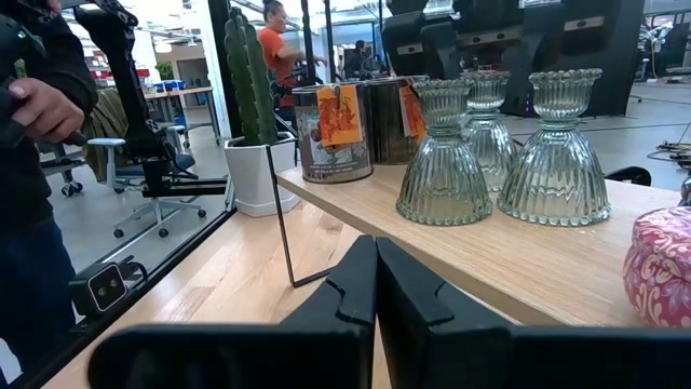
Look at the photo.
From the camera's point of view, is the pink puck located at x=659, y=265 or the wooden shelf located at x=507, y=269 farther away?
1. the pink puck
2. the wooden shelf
2
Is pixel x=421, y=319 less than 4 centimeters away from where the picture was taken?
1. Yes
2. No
2
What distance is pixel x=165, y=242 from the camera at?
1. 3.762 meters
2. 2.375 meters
2
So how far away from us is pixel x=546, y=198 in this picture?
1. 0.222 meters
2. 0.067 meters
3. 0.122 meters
1
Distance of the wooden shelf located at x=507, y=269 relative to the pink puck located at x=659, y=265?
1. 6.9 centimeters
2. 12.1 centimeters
1
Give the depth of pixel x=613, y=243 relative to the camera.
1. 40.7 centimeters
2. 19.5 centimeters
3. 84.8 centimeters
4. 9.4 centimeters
2
